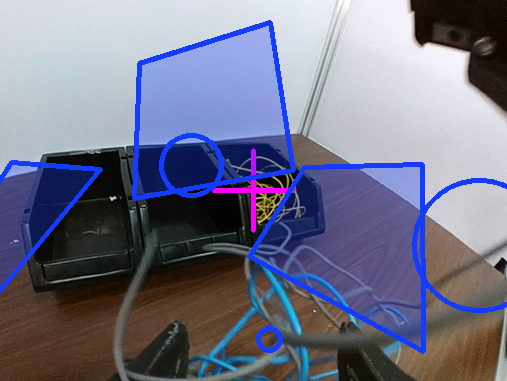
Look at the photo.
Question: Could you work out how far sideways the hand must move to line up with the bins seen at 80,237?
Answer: Estimate: 22.7 cm left.

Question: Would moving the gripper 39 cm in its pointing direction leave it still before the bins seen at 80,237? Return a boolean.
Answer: False

